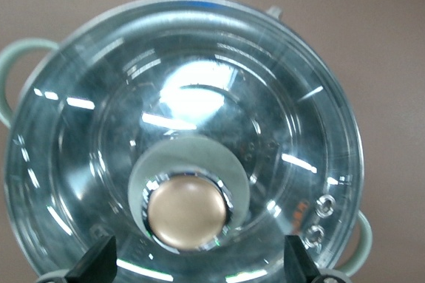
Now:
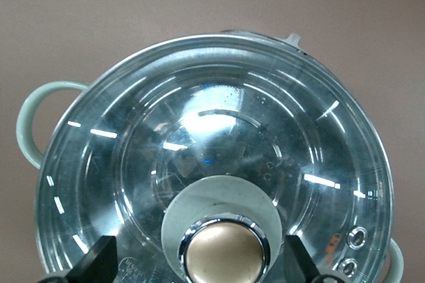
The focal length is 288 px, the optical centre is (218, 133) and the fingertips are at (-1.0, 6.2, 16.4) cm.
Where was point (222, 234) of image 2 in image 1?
[186, 188]
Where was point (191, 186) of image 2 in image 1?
[161, 146]
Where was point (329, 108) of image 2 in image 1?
[311, 90]
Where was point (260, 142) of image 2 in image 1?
[240, 117]
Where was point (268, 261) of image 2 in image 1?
[232, 217]
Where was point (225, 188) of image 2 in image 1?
[194, 148]
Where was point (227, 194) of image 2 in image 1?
[196, 154]
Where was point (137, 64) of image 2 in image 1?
[112, 24]
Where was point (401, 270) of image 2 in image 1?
[370, 244]
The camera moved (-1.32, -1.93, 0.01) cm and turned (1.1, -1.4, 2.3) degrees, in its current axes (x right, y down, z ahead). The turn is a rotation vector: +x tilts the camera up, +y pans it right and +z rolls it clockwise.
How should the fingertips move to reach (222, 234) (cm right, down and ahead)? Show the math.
Same point in image 1: (186, 188)
Lens distortion: small
Corrected for the turn = (186, 188) rotated by (-1.1, 1.4, -2.3) degrees = (195, 195)
Parallax in y = 195 - 234 = -39 px
Pixels from centre = 195 - 133 = 62 px
Depth = (focal length * move down - pixels from centre * move ahead) / parallax = (288 * (-1.93) - 62 * 0.01) / (-39) = (-555.84 - 0.62) / (-39) = -556.46 / (-39) = 14.3 cm
Right of the camera = (x - centre x) * depth / focal length = (222 - 218) * 14.3 / 288 = 0.2 cm
Down from the camera = (y - centre y) * depth / focal length = (234 - 133) * 14.3 / 288 = 5.0 cm
Offset = (right, down, depth) - fingertips = (0.2, 5.0, 14.3) - (-1.0, 6.2, 16.4) = (1.2, -1.2, -2.1) cm
Would closing now pinch that exact spot? maybe
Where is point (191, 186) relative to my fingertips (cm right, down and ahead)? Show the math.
Same point in image 1: (161, 146)
Lens distortion: small
Corrected for the turn = (161, 146) rotated by (-1.1, 1.4, -2.3) degrees = (169, 154)
Parallax in y = 154 - 186 = -32 px
Pixels from centre = 154 - 133 = 21 px
Depth = (focal length * move down - pixels from centre * move ahead) / parallax = (288 * (-1.93) - 21 * 0.01) / (-32) = (-555.84 - 0.21) / (-32) = -556.05 / (-32) = 17.4 cm
Right of the camera = (x - centre x) * depth / focal length = (191 - 218) * 17.4 / 288 = -1.6 cm
Down from the camera = (y - centre y) * depth / focal length = (186 - 133) * 17.4 / 288 = 3.2 cm
Offset = (right, down, depth) - fingertips = (-1.6, 3.2, 17.4) - (-1.0, 6.2, 16.4) = (-0.6, -3.0, 1.0) cm
Would closing now pinch that exact spot? no
